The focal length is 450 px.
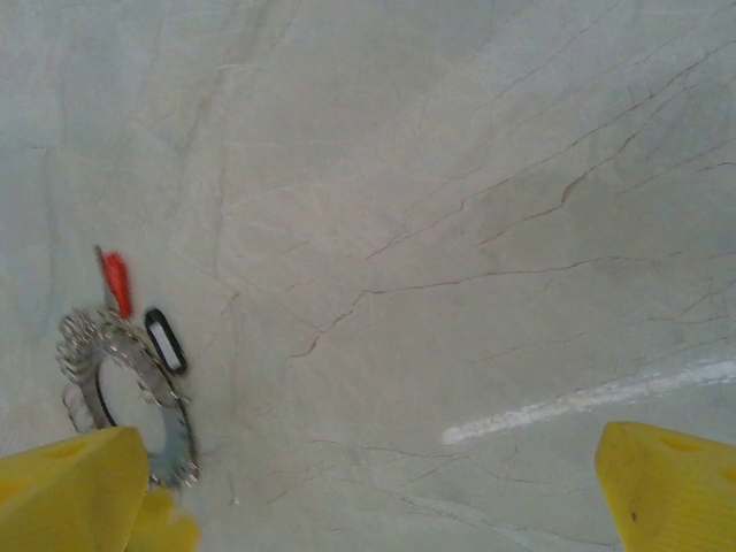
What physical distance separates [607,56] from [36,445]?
2.032 ft

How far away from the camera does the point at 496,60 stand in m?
0.148

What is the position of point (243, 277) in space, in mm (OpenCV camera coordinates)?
(-64, 0, 241)

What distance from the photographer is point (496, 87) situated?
15.0 cm

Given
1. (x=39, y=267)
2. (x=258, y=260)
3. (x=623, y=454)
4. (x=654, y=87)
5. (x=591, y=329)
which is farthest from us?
(x=39, y=267)

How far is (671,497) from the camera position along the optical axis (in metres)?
0.072

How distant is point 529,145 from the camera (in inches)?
5.91

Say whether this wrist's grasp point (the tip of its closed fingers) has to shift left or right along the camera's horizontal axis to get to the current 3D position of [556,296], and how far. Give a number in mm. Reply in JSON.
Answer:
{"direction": "right", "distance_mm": 67}

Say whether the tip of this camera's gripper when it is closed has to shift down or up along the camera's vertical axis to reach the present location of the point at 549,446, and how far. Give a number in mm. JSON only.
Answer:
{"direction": "down", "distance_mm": 32}

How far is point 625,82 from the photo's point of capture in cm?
13.2

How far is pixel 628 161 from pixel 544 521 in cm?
14.8

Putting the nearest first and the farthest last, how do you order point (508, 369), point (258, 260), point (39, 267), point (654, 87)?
1. point (654, 87)
2. point (508, 369)
3. point (258, 260)
4. point (39, 267)

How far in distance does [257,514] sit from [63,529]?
0.262 metres

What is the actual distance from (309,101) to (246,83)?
0.036 meters

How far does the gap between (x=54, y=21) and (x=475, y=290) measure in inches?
11.15

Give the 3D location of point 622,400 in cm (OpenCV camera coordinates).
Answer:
(9.2, 4.4, 15.9)

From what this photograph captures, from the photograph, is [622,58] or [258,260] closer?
[622,58]

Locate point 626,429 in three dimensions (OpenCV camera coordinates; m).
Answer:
(0.049, 0.028, 0.084)

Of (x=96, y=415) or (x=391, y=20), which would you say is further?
(x=96, y=415)

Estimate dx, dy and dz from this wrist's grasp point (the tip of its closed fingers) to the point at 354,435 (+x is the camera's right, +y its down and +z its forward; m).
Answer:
(-0.006, 0.046, 0.139)

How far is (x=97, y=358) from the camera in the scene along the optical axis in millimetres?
353

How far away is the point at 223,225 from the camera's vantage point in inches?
9.32

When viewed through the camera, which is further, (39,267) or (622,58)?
(39,267)

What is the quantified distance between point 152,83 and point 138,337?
17.0 cm

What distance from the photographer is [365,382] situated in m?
0.218

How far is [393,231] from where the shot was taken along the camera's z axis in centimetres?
18.6

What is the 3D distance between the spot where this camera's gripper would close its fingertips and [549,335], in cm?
9.9
